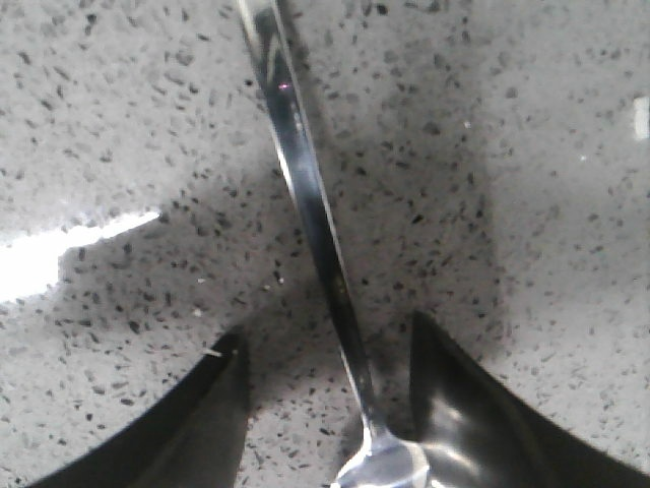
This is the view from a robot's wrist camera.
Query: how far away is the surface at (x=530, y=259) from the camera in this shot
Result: Roughly 0.127 metres from the viewpoint.
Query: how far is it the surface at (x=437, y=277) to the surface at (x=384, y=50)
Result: Looks like 0.055 metres.
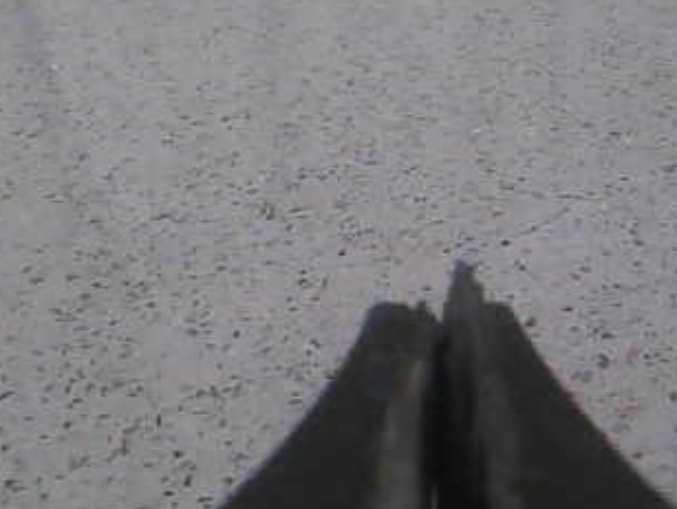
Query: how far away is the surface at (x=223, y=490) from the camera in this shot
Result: Roughly 0.210 metres from the viewpoint.
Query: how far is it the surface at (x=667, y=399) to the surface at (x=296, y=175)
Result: Looks like 0.133 metres.
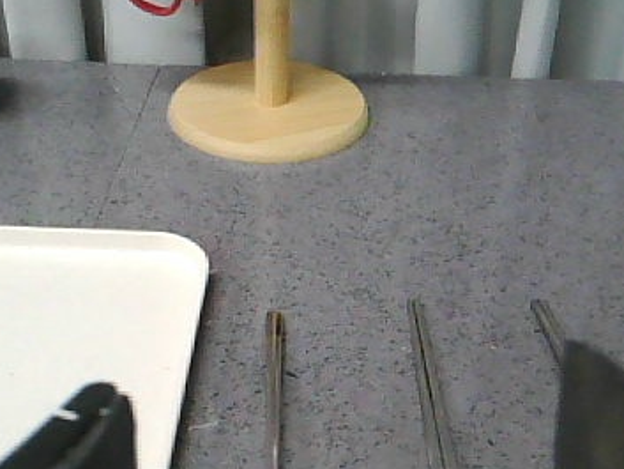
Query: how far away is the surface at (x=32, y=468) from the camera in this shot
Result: Roughly 0.091 metres from the viewpoint.
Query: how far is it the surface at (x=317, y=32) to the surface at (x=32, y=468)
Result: Looks like 0.658 metres.
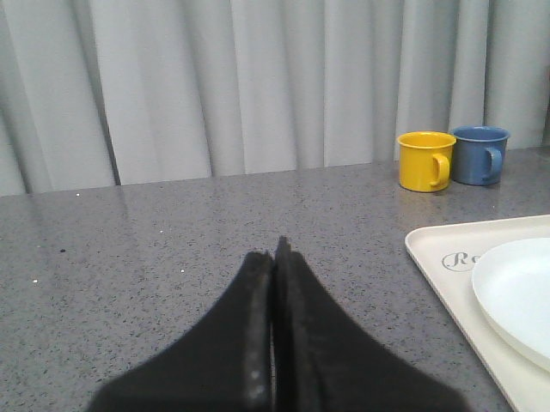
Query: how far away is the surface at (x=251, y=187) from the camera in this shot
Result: Roughly 0.657 metres from the viewpoint.
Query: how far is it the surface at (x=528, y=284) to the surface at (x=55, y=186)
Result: Looks like 0.669 metres.
